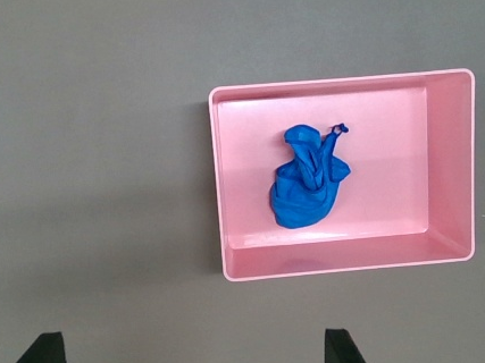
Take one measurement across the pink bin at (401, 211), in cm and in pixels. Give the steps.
True size ≈ 33.5 cm
Opposite edges: (216, 184), (473, 165)
Apparent size = √((473 − 216)² + (184 − 165)²) = 258 px
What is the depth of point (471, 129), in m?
0.541
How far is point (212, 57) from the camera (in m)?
0.605
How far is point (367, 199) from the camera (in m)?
0.641
